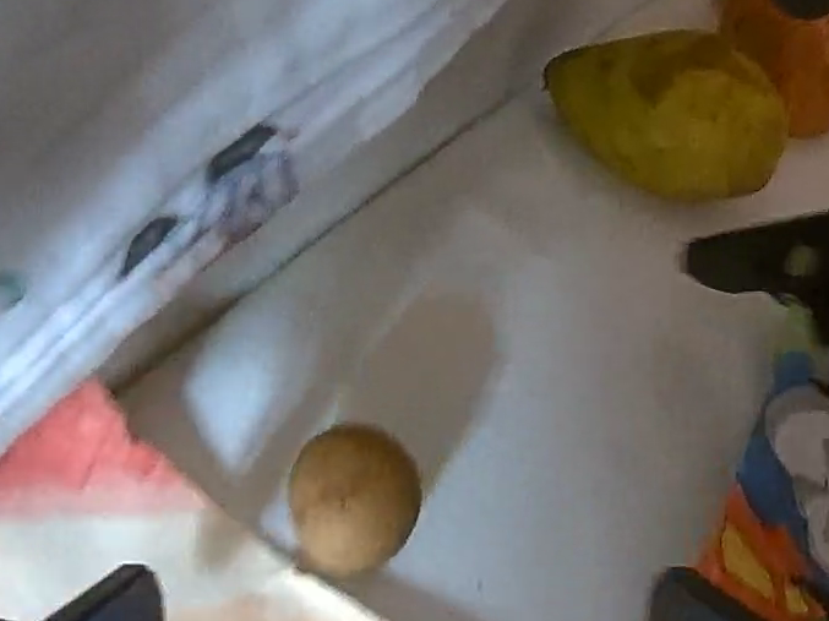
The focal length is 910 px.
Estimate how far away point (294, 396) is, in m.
0.201
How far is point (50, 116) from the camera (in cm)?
10.2
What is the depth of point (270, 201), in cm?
14.9
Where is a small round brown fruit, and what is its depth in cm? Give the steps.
Location: (352, 479)
Opposite edges: (337, 427), (373, 568)
Size in the image = √((373 − 337)² + (568 − 427)²) = 146 px
Physical size ≈ 2.8 cm
Distance from the camera = focal length × physical size ÷ size in the image = 910 × 2.8 ÷ 146 = 17.5 cm
